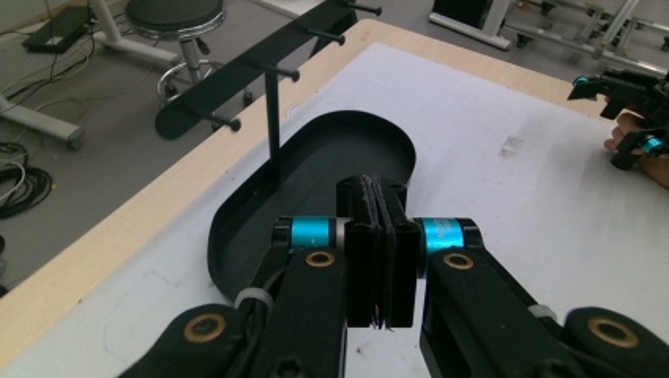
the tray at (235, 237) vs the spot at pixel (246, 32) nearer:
the tray at (235, 237)
